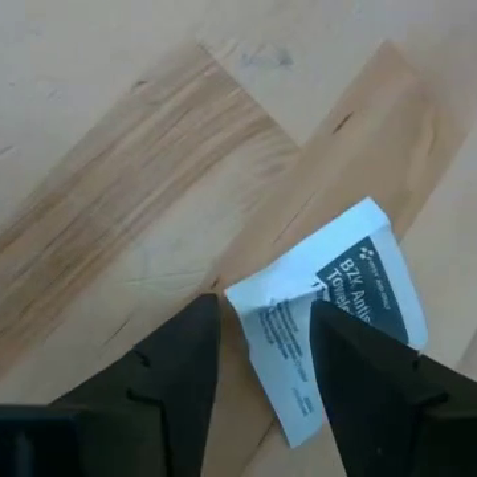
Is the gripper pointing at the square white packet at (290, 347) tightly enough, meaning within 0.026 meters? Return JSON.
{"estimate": true}
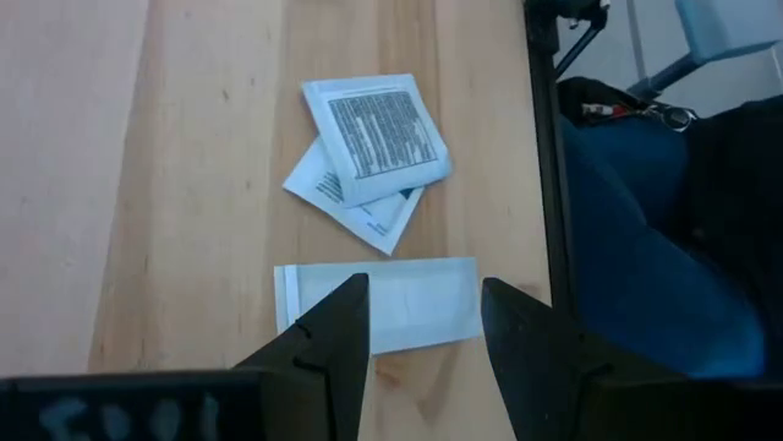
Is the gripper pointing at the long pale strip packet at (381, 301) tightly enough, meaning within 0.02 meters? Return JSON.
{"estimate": false}
